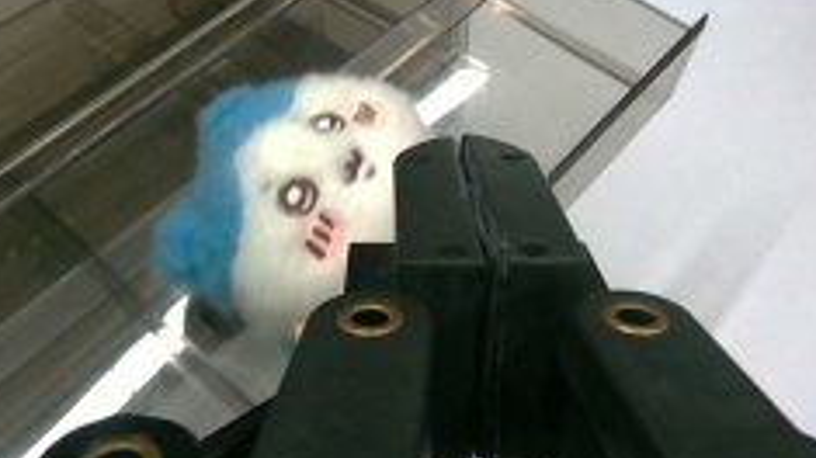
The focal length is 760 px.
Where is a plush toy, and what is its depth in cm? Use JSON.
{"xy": [303, 137], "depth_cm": 15.7}
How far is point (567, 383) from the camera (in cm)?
8.1
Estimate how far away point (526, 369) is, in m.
0.087
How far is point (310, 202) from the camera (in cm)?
14.9
